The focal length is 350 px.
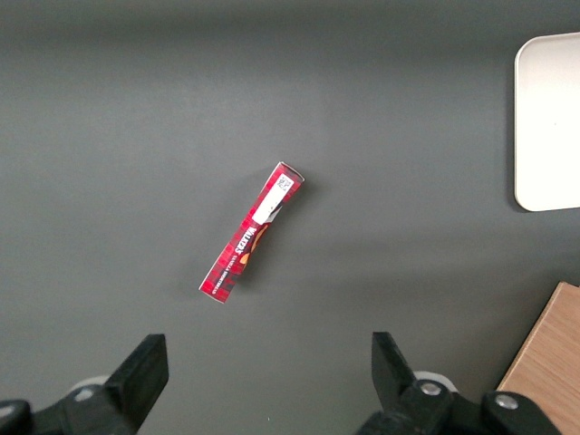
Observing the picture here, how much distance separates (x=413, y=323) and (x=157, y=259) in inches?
17.36

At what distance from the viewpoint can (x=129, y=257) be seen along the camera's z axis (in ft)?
1.870

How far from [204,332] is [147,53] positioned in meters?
0.449

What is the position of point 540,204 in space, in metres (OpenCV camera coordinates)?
(0.396, -0.029, 0.558)

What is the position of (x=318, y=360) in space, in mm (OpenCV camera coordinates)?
(45, 238, 605)

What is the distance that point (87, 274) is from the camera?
0.574 metres

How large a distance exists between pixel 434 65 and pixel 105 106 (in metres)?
0.501

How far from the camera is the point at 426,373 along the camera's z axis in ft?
1.956

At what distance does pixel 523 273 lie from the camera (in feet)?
1.901

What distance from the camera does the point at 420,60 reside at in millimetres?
521

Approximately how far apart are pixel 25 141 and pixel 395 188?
580mm

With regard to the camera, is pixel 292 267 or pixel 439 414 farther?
pixel 292 267

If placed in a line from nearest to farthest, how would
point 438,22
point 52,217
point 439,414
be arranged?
point 439,414 < point 438,22 < point 52,217

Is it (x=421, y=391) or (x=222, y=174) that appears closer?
(x=421, y=391)

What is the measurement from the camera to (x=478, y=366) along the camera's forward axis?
24.00 inches

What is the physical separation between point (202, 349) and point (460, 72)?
606 mm

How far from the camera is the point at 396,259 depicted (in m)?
0.575

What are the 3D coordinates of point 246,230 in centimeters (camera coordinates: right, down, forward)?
(-6.4, 1.2, 49.5)

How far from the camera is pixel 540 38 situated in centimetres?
51.6

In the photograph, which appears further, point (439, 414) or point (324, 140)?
point (324, 140)

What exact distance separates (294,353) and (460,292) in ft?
0.983

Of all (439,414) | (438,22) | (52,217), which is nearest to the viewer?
(439,414)

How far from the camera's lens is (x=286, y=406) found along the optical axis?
62.0 centimetres
